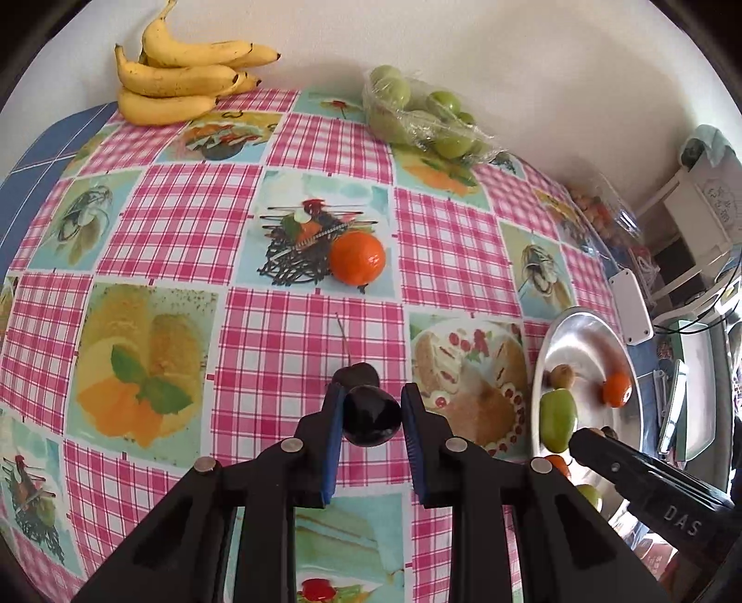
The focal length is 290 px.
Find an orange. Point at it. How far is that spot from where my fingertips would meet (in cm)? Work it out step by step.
Where the fingertips would meet: pixel (369, 393), depth ≈ 13.1 cm
Orange: pixel (356, 256), depth ≈ 17.6 cm
Forward = object depth - fingertip depth = 17.6 - 13.1 = 4.5 cm
Right of the fingertips ≈ -0.8 cm
Down from the fingertips ≈ -7.4 cm
Straight-line distance = sqrt(forward^2 + right^2 + down^2) = sqrt(4.5^2 + (-0.8)^2 + (-7.4)^2) = 8.7 cm
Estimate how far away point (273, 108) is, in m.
0.269
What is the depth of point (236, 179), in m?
0.209
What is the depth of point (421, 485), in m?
0.066
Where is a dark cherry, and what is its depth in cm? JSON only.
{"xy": [372, 415], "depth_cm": 11.1}
